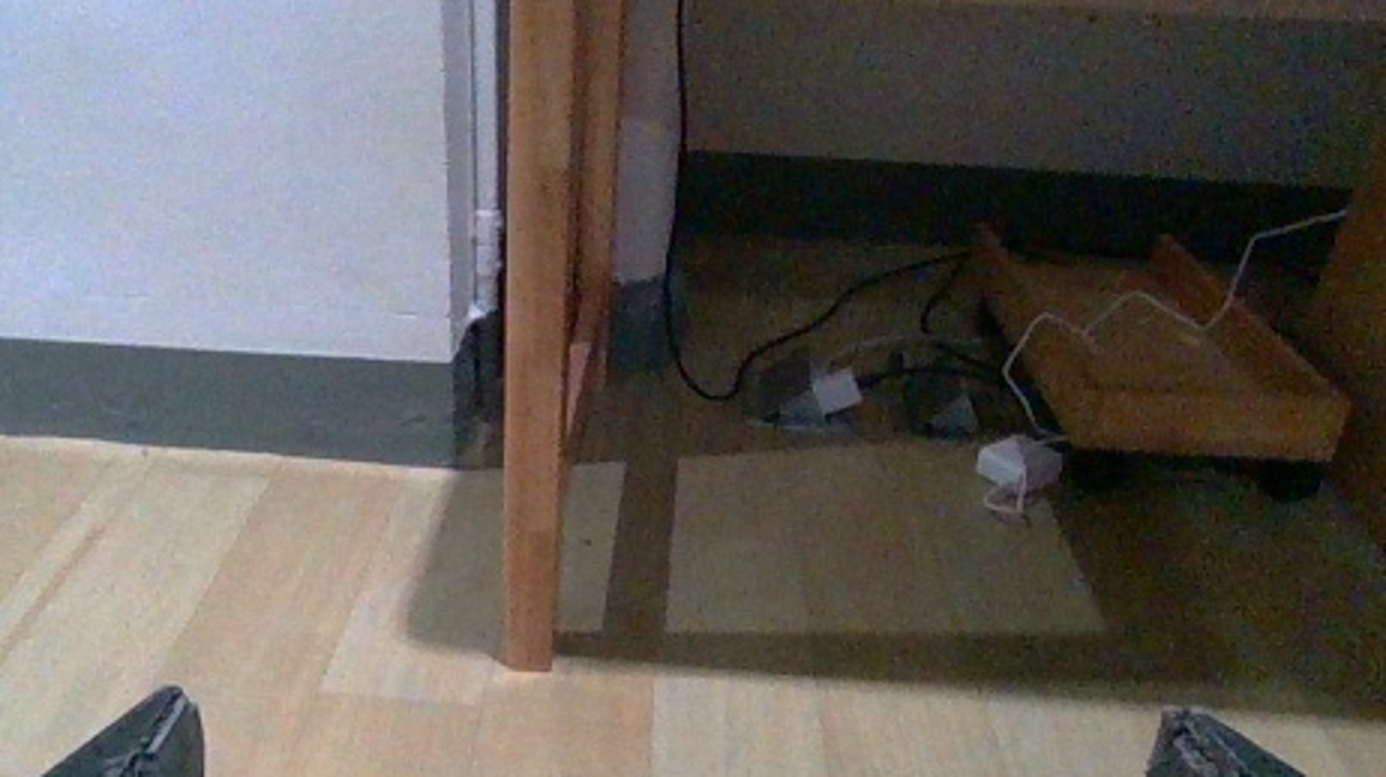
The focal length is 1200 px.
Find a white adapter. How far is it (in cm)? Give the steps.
Pixel: (1021, 460)
Edge pixels: (983, 452), (1057, 477)
Span in pixels = √((1057 - 983)² + (477 - 452)²) = 78 px
Real span ≈ 7.2 cm
Depth = focal length · real span / span in pixels = 1200 · 7.2 / 78 = 110.8 cm
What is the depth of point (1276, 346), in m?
1.197
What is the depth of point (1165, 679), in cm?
90.9
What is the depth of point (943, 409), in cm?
127.1
